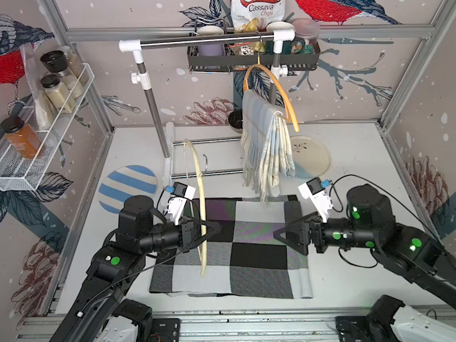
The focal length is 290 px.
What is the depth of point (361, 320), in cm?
75.3
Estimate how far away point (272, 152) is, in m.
0.777
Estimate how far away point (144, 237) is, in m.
0.597
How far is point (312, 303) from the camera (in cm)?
79.6
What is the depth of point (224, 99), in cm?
120.4
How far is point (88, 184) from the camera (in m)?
1.110
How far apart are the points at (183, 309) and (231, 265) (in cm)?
17.4
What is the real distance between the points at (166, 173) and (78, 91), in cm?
38.1
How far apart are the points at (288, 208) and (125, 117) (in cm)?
77.7
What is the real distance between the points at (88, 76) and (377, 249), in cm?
93.3
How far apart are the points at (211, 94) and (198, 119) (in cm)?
13.4
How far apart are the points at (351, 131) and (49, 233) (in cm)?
115.7
